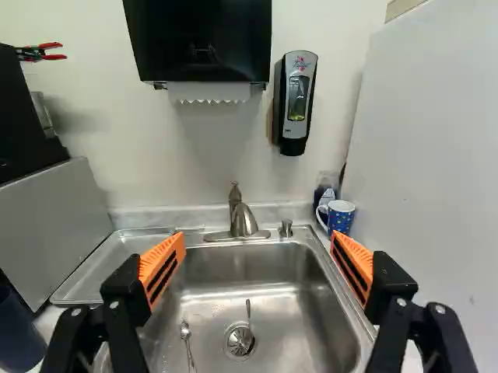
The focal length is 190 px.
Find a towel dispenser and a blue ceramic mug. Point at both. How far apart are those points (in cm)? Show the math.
Towel dispenser: at (185, 40), depth ≈ 37.7 cm
Blue ceramic mug: at (339, 210), depth ≈ 63.7 cm
Offset in the image plane ≈ 56.8 cm
Depth offset = 63.7 − 37.7 = 26.0 cm
Total distance = √(offset in the image plane² + depth offset²) = √(56.8² + 26.0²) = 62.5 cm
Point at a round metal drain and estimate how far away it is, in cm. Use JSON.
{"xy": [239, 346], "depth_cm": 58.3}
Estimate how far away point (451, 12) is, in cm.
30.9
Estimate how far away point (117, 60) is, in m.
0.552
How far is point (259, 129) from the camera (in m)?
0.679
